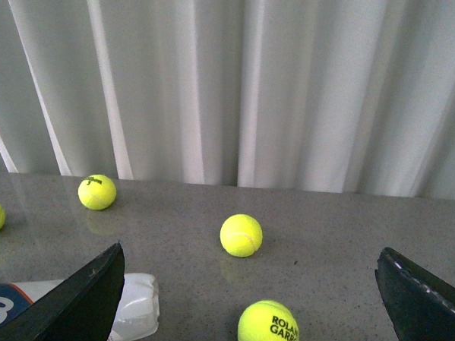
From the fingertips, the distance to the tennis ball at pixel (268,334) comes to 24.4 centimeters.
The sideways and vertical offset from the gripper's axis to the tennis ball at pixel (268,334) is 4.0 centimeters right and 21.2 centimeters down.
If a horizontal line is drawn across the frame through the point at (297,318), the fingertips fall above it.
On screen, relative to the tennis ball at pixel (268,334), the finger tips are higher.
